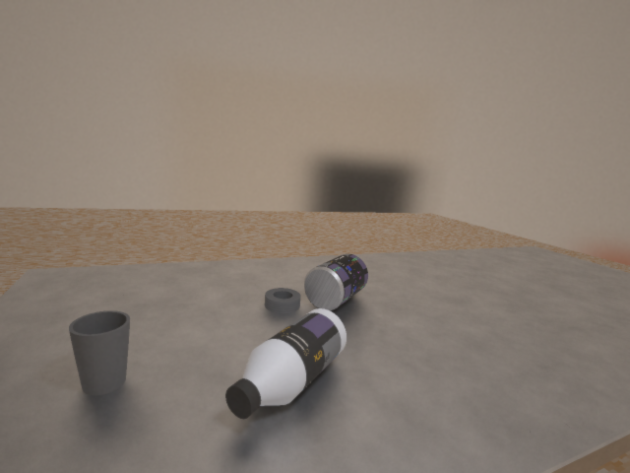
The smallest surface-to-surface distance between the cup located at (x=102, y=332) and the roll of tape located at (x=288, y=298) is 218mm.
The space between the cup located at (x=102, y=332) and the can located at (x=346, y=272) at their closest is 273mm.
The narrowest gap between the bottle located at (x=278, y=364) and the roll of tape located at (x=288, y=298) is 93mm.
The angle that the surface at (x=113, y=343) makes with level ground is 85°.
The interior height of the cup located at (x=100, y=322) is 65mm.
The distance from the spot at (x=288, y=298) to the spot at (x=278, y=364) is 255mm.
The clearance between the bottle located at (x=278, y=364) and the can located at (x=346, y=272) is 106mm.
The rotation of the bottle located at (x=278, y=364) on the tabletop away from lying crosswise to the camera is 59°.
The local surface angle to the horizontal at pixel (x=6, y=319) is 0°.
